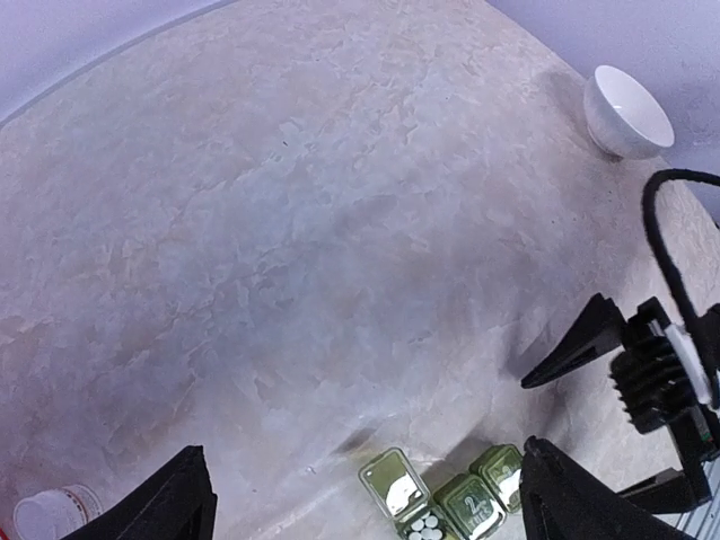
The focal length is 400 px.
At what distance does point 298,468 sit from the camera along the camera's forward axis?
213mm

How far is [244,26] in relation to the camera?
0.348 metres

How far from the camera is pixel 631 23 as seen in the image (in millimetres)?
390

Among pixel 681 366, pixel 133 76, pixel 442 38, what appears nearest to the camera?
pixel 681 366

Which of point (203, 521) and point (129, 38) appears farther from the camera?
point (129, 38)

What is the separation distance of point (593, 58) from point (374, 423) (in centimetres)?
58.8

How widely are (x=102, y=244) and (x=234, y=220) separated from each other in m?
0.099

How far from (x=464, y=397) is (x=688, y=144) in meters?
0.530

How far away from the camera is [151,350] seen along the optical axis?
0.727 feet

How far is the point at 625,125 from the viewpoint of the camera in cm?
31.4

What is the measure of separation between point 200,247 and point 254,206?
48 millimetres

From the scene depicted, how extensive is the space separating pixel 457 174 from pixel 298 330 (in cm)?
18.3

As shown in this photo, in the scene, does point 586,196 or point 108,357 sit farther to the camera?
point 586,196

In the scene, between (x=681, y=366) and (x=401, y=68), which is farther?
(x=401, y=68)

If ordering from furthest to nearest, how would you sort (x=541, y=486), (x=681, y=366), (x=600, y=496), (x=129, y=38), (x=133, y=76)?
(x=129, y=38)
(x=133, y=76)
(x=681, y=366)
(x=541, y=486)
(x=600, y=496)

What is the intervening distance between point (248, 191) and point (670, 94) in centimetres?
57.5

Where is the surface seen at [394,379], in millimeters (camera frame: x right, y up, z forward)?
(22, -69, 245)

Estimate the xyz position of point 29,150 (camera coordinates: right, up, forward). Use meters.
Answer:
(-0.287, 0.104, 0.252)

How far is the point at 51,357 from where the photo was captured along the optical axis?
0.203m

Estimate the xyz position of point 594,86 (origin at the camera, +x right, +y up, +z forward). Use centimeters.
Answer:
(24.2, 19.0, 33.3)

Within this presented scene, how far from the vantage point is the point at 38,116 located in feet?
0.872

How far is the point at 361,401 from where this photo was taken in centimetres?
23.6

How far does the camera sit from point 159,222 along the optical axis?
25.4 centimetres
